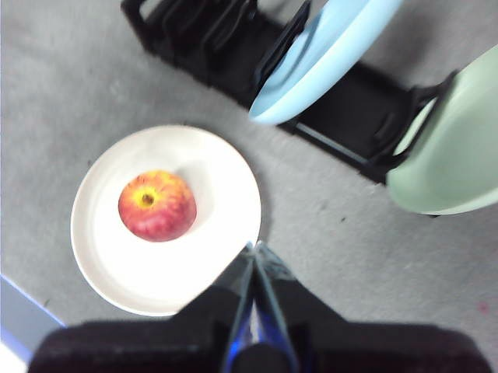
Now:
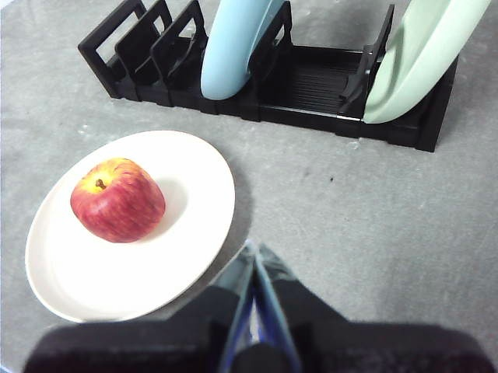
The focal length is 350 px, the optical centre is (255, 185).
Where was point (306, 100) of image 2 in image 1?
[342, 126]
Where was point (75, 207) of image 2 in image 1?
[124, 218]
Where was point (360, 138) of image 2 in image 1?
[378, 184]
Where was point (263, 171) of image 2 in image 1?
[286, 193]
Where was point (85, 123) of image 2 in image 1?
[117, 80]
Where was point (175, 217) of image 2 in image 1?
[202, 219]
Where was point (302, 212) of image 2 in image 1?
[311, 244]
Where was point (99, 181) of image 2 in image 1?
[146, 196]
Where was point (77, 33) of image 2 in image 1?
out of view
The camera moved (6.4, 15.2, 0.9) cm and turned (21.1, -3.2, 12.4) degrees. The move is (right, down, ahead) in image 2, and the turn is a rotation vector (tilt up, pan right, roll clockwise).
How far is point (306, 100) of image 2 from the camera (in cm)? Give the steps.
In image 1: (342, 126)
Lens distortion: small
With the camera's turn undone = (342, 126) rotated by (-21.1, 3.2, -12.4) degrees = (362, 236)
Disparity in y = 236 − 100 = 136 px
Pixels from centre = 236 − 185 = 51 px
Depth = (focal length × move down − pixels from centre × move ahead) / disparity = (350 × 15.2 − 51 × 0.9) / 136 = (5320 − 45.9) / 136 = 5274.1 / 136 = 38.8 cm
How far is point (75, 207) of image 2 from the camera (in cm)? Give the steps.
In image 1: (124, 218)
Lens distortion: small
With the camera's turn undone = (124, 218) rotated by (-21.1, 3.2, -12.4) degrees = (157, 386)
Disparity in y = 386 − 207 = 179 px
Pixels from centre = 386 − 185 = 201 px
Depth = (focal length × move down − pixels from centre × move ahead) / disparity = (350 × 15.2 − 201 × 0.9) / 179 = (5320 − 180.9) / 179 = 5139.1 / 179 = 28.7 cm
